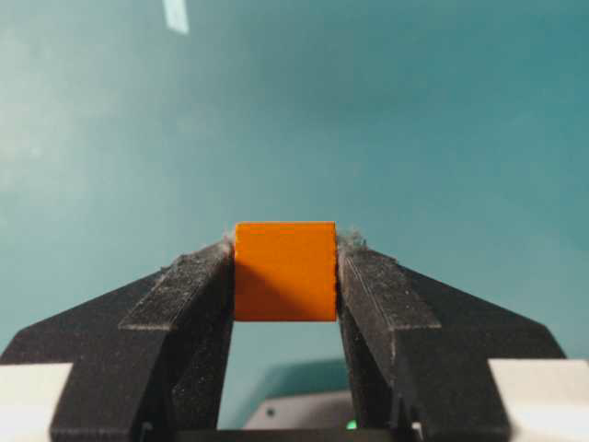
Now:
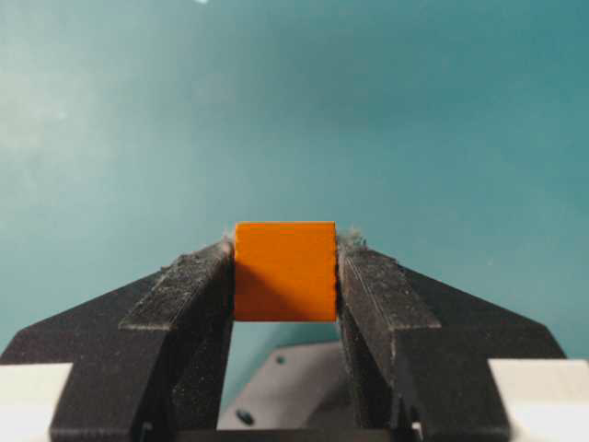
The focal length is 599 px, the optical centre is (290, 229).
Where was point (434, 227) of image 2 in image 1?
[432, 271]
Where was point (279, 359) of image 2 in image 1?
[271, 411]
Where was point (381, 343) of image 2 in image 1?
on the gripper
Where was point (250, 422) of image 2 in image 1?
out of view
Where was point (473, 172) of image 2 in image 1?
[472, 212]
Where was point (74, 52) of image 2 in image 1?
[46, 82]
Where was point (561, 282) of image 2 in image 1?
[565, 328]
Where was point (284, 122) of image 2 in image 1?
[272, 159]
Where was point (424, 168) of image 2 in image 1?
[421, 207]
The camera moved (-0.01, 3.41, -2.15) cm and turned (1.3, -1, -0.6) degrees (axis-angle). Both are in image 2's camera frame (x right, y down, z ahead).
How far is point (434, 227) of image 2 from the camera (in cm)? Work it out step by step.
Same point in image 1: (432, 271)
Lens distortion: small
Without the rotation = (432, 271) rotated by (-1.3, 1, 0.6) degrees = (443, 286)
Shift in y = 286 − 227 = 59 px
Pixels from centre = 286 − 229 = 57 px
Depth = (focal length × move down − pixels from centre × move ahead) ÷ shift = (599 × 3.41 − 57 × (-2.15)) ÷ 59 = (2042.59 − (-122.55)) ÷ 59 = 2165.14 ÷ 59 = 36.7 cm
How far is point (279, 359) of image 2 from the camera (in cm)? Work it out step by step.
Same point in image 1: (271, 411)
Lens distortion: small
Without the rotation = (271, 411) rotated by (-1.3, 1, 0.6) degrees = (279, 426)
Shift in y = 426 − 359 = 67 px
Pixels from centre = 426 − 229 = 197 px
Depth = (focal length × move down − pixels from centre × move ahead) ÷ shift = (599 × 3.41 − 197 × (-2.15)) ÷ 67 = (2042.59 − (-423.55)) ÷ 67 = 2466.14 ÷ 67 = 36.8 cm
